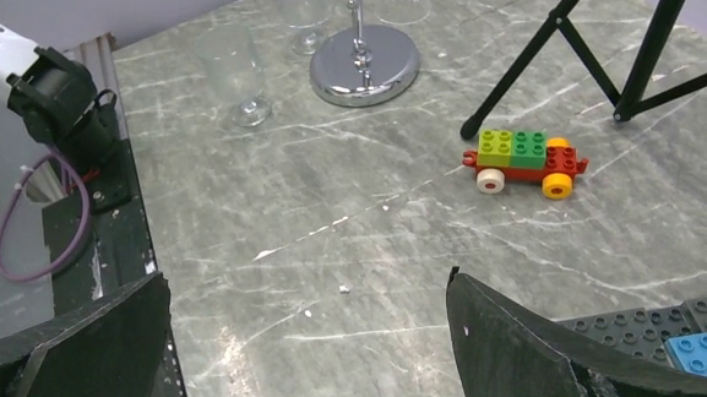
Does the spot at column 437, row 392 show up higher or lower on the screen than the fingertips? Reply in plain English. In the frame, the spot at column 437, row 392 appears lower than the fingertips.
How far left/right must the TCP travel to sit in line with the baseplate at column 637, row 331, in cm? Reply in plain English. Laterally, the baseplate at column 637, row 331 lies away from the gripper tips by 25.9 centimetres to the right.
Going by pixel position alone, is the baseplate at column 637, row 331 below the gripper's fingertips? Yes.
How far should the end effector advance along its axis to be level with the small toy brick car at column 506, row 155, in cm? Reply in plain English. Looking down the gripper's axis, the fingertips are behind the small toy brick car at column 506, row 155 by 27.7 centimetres.
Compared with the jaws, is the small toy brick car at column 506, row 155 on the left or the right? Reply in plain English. For alignment with the small toy brick car at column 506, row 155, the direction of travel is right.
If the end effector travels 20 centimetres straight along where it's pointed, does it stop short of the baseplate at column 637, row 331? no
